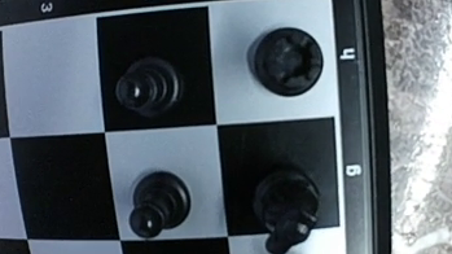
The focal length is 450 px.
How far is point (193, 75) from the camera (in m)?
0.115
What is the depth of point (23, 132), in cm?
11.3
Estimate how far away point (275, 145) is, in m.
0.118
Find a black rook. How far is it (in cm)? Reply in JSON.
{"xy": [286, 61], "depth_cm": 11.0}
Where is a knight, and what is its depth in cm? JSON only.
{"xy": [286, 210], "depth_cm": 10.3}
